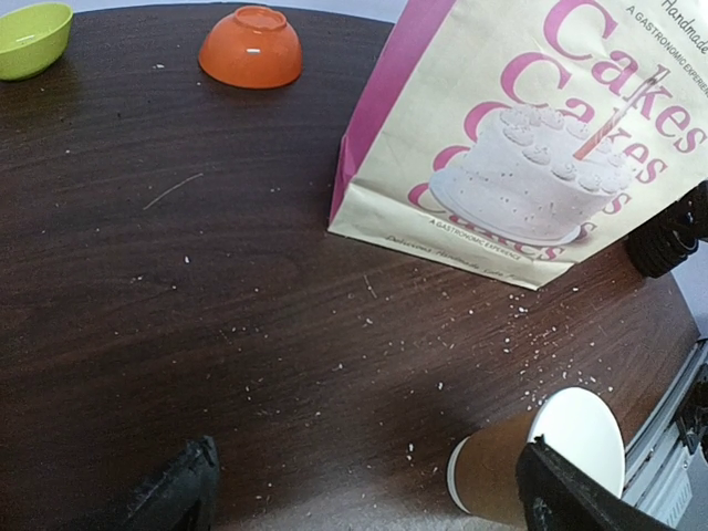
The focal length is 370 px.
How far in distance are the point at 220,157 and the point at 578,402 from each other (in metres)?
0.305

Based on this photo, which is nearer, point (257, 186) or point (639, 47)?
point (639, 47)

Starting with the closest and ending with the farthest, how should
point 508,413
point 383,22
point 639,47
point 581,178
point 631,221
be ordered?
point 639,47 → point 581,178 → point 631,221 → point 508,413 → point 383,22

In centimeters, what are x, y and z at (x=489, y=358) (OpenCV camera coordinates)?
(10.0, 6.6, 28.1)

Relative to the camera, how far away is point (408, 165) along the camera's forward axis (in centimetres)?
21.0

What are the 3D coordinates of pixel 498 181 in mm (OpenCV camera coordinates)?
(80, -56, 207)

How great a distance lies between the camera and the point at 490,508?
6.94 inches

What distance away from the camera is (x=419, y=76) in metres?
0.159

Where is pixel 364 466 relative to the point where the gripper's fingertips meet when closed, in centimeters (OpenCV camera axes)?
(-0.1, 6.4, 11.5)

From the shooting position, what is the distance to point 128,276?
20.8 centimetres

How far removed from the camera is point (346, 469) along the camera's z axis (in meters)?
0.204

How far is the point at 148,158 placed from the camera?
0.826 feet

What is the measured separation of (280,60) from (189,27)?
0.160 m

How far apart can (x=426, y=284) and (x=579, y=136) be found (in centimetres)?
16.4

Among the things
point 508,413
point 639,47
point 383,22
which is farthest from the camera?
point 383,22

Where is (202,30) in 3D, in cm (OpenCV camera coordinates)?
(-19.7, -29.9, 35.6)

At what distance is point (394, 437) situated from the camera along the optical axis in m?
0.225

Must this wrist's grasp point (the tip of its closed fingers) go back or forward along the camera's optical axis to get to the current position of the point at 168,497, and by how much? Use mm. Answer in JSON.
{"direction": "back", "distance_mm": 27}

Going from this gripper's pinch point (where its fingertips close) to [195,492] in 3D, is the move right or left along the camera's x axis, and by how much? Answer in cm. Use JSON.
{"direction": "left", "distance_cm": 4.5}

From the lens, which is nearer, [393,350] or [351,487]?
[351,487]

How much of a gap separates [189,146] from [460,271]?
0.253 m

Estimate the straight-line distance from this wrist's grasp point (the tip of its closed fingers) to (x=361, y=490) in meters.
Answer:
0.132

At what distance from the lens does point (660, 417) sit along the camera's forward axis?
0.338 meters

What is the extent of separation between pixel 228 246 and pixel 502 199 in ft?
0.606

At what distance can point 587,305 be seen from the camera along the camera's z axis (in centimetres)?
36.6

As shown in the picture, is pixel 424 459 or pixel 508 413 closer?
pixel 424 459

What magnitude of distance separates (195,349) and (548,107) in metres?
0.235
